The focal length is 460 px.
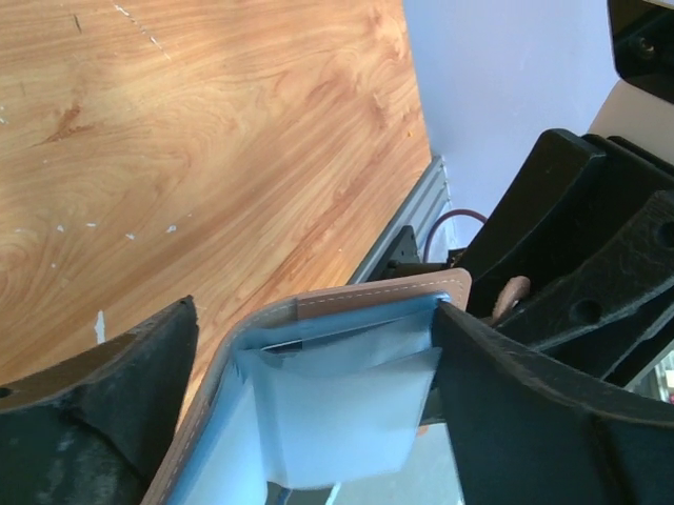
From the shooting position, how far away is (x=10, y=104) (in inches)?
6.74

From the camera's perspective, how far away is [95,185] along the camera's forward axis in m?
0.203

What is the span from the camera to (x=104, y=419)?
3.11 inches

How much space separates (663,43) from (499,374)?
122 millimetres

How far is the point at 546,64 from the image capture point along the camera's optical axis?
59.6cm

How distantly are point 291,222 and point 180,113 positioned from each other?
0.396 feet

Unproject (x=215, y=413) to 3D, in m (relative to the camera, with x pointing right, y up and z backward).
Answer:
(-0.031, -0.041, -0.114)

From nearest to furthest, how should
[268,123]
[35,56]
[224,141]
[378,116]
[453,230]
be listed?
[35,56]
[224,141]
[268,123]
[378,116]
[453,230]

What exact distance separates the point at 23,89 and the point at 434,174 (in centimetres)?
57.1

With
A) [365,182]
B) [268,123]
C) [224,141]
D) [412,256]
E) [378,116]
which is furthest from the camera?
[412,256]

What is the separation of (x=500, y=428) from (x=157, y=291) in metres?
0.188

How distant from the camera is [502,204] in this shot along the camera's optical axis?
17.6 cm

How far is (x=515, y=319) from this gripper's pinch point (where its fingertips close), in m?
0.067

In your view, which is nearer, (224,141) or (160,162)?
(160,162)

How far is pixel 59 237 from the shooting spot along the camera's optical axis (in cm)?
18.7

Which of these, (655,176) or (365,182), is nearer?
(655,176)

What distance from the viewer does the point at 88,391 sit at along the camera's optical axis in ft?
0.243

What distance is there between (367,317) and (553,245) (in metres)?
0.083

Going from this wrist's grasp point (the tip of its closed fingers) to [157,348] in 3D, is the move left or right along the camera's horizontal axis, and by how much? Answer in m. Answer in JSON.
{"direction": "left", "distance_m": 0.035}

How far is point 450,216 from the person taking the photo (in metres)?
0.704

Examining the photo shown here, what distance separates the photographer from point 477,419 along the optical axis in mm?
106

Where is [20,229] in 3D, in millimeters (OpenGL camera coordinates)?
(-125, 9, -173)

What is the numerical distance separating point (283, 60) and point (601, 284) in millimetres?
277

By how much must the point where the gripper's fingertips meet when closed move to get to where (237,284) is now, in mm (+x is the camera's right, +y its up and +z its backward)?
(-56, -1, -138)

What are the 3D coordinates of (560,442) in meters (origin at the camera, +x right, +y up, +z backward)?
(0.035, -0.030, -0.072)

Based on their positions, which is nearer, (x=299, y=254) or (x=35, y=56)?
(x=35, y=56)

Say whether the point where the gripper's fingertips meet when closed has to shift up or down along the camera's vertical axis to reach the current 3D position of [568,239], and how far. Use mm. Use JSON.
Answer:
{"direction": "up", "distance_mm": 24}
